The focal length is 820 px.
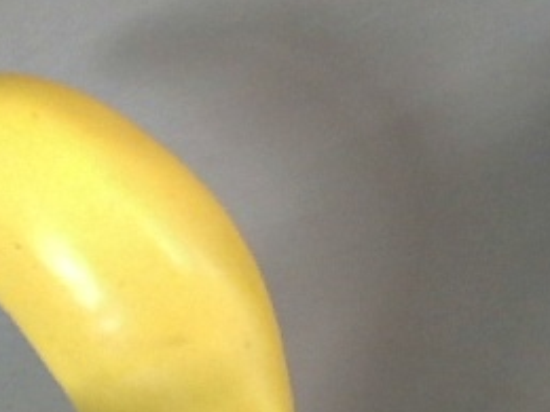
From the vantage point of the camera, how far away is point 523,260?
0.837ft

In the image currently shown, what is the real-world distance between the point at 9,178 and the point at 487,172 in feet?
0.537

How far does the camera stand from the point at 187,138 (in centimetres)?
25.4

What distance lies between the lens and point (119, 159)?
0.130 metres

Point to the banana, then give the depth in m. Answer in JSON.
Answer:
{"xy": [153, 330], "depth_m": 0.124}

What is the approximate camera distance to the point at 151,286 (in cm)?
12.5

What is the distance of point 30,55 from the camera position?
0.827 ft

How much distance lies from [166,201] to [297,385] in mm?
152

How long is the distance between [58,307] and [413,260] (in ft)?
0.499

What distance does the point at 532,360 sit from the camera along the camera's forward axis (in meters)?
0.260

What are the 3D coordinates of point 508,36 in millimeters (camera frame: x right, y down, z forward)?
(69, -50, 244)

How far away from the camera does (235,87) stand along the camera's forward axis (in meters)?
0.251

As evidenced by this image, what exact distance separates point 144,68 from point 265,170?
48 millimetres

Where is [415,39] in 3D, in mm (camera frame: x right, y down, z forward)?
(42, -49, 245)

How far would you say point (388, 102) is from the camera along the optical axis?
0.249 metres
